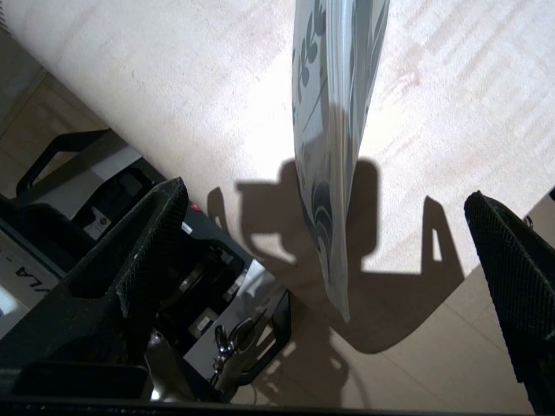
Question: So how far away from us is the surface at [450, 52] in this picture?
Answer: The camera sees the surface at [450, 52] at a depth of 16.3 centimeters.

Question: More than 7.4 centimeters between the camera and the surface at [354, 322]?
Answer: Yes

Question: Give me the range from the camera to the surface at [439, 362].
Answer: The camera sees the surface at [439, 362] at a depth of 93.3 centimeters.

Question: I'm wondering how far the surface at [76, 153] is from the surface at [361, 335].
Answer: The estimated distance from the surface at [76, 153] to the surface at [361, 335] is 73.6 centimeters.

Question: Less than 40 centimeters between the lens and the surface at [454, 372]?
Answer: No

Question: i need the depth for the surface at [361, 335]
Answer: Looking through the camera, the surface at [361, 335] is about 17.9 centimeters away.

